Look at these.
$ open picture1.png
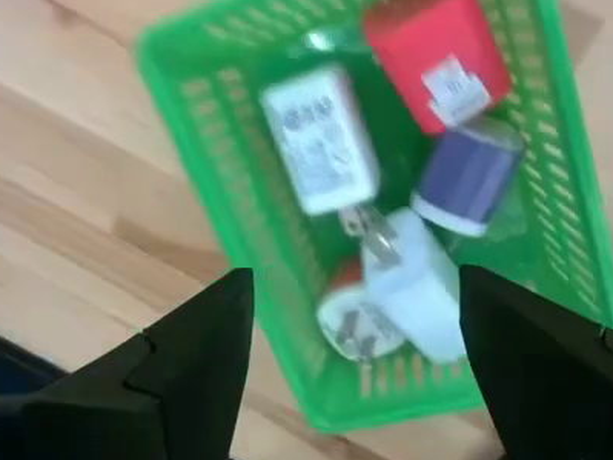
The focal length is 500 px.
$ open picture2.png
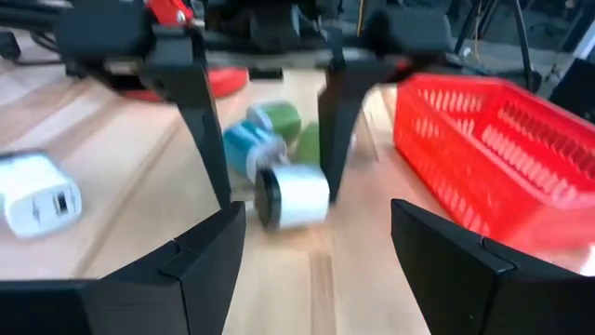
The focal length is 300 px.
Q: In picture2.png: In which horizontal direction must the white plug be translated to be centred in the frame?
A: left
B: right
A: B
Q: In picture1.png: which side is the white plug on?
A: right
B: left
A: A
